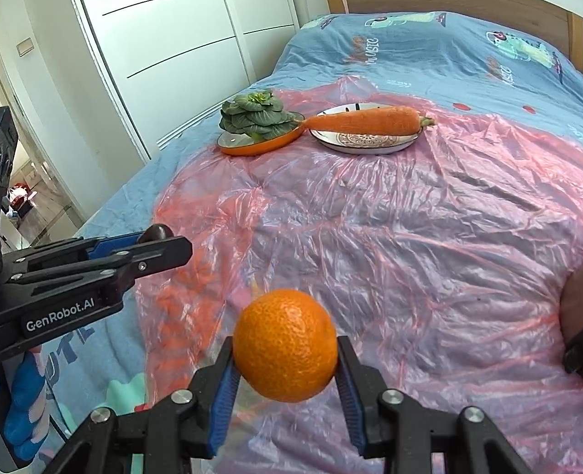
### I'd like the distance from the camera to the surface at (339, 150).
40.5 cm

### I'd like the distance from the camera to the round orange mandarin at (286, 344).
9.0 cm

### I'd like the distance from the camera to the surface at (411, 355).
18.2 cm

### I'd like the distance from the camera to the surface at (405, 149).
38.0 cm

### I'd like the distance from the camera to the surface at (189, 306).
25.7 cm

### I'd like the distance from the camera to the surface at (490, 287).
19.9 cm

### Calculate the distance from the round orange mandarin at (286, 344) to the surface at (491, 398).
16.5 cm

